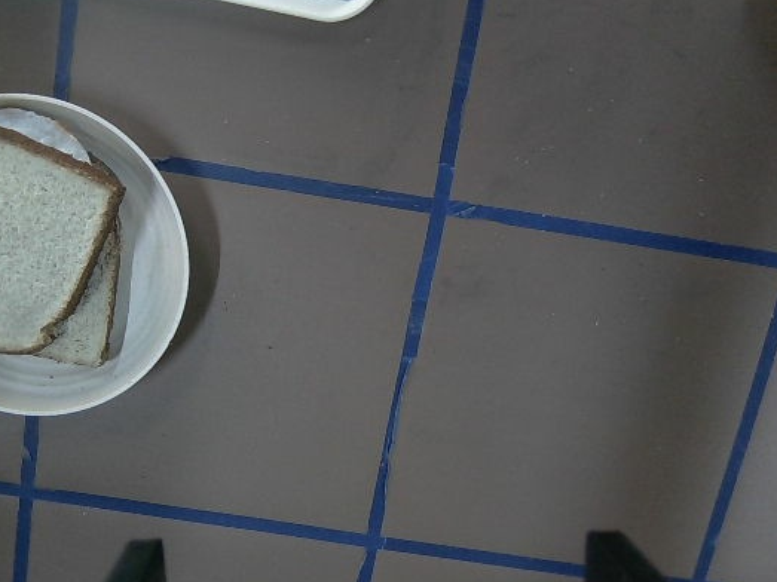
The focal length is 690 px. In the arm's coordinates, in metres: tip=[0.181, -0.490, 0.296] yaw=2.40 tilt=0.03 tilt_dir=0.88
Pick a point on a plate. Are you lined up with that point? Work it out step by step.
Plate: at (11, 383)
Where the gripper would land: (338, 327)
Gap right in the picture ~ -0.216 m
Gap up in the picture ~ -0.031 m
Picture right, in the arm's axes = (cos(yaw), sin(yaw)) = (cos(2.40), sin(2.40)) = (-0.737, 0.675)
Picture up, in the arm's axes = (-sin(yaw), cos(yaw)) = (-0.675, -0.737)
Move = gap right * picture right + gap up * picture up = -0.216 * (-0.737, 0.675) + (-0.031) * (-0.675, -0.737) = (0.180, -0.123) m
Target = tip + move = (0.181, -0.490) + (0.180, -0.123) = (0.361, -0.613) m
Distance to move = sqrt(0.180**2 + (-0.123)**2) = 0.218 m
Lined up (within 0.02 m)? 0.218 >= 0.02, so no
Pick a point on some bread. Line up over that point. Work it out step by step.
Bread: at (14, 218)
Where the gripper would land: (338, 327)
Gap right in the picture ~ -0.186 m
Gap up in the picture ~ 0.076 m
Picture right, in the arm's axes = (cos(yaw), sin(yaw)) = (cos(2.40), sin(2.40)) = (-0.737, 0.675)
Picture up, in the arm's axes = (-sin(yaw), cos(yaw)) = (-0.675, -0.737)
Move = gap right * picture right + gap up * picture up = -0.186 * (-0.737, 0.675) + 0.076 * (-0.675, -0.737) = (0.086, -0.182) m
Target = tip + move = (0.181, -0.490) + (0.086, -0.182) = (0.267, -0.672) m
Distance to move = sqrt(0.086**2 + (-0.182)**2) = 0.201 m
Lined up to begin with (within 0.02 m)? 0.201 >= 0.02, so no
